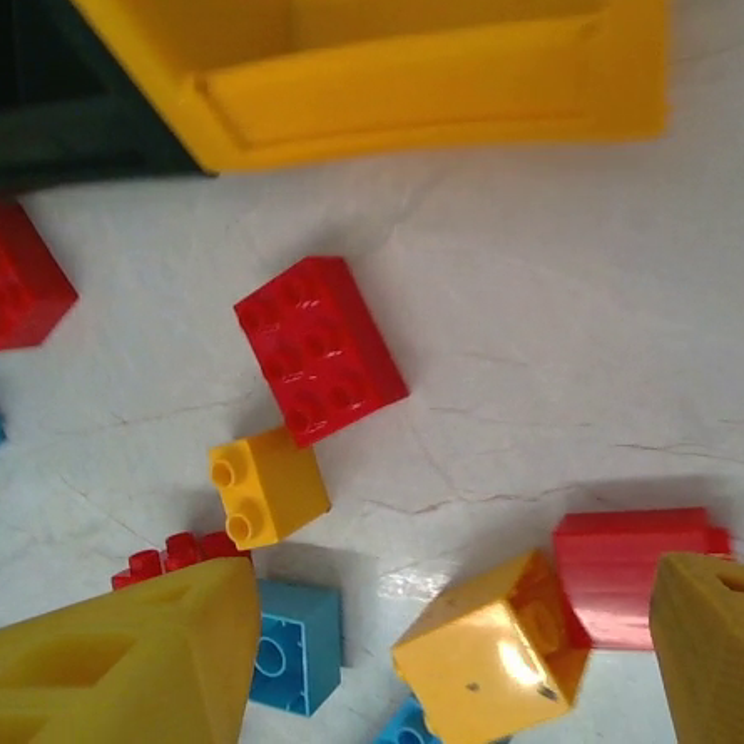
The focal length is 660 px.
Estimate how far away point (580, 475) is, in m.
0.181
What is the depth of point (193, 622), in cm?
7.2
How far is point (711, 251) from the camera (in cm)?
16.2
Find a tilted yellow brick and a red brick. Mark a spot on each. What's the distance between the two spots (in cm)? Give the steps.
Tilted yellow brick: at (492, 644), depth ~ 16.2 cm
Red brick: at (634, 569), depth ~ 16.3 cm
Gap across the image ~ 4.0 cm
Depth gap = 16.3 - 16.2 = 0.1 cm
Straight-line distance = sqrt(gap across the image**2 + depth gap**2) = sqrt(4.0**2 + 0.1**2) = 4.0 cm
